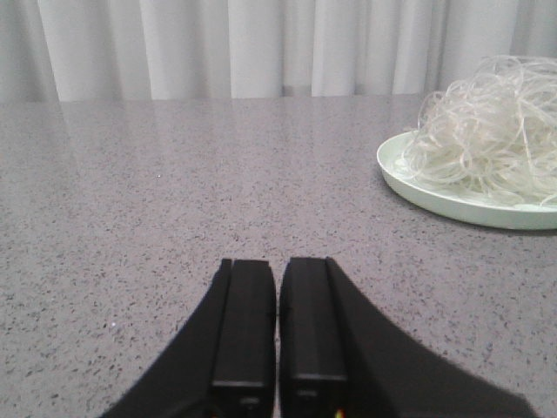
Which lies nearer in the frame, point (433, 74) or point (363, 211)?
point (363, 211)

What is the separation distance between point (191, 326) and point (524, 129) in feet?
0.998

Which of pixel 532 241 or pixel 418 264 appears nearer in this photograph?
pixel 418 264

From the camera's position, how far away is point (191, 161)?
1.428ft

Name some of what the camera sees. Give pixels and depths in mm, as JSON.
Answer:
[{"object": "plate", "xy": [452, 198], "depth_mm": 295}]

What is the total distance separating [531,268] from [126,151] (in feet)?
1.286

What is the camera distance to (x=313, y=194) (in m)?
0.355

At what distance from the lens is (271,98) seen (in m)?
0.678

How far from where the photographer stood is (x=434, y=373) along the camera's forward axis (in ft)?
0.220

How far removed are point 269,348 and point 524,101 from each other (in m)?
0.317

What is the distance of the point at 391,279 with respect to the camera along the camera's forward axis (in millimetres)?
249

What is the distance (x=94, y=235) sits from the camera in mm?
304

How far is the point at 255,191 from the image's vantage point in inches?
14.39

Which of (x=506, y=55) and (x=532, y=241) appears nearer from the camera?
(x=532, y=241)

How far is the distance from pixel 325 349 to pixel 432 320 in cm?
15.6

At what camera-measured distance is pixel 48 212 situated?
1.116 ft

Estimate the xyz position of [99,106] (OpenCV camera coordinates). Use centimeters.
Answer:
(-27.8, -12.8, 66.5)

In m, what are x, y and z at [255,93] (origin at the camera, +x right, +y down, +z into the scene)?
(-0.039, -0.156, 0.693)
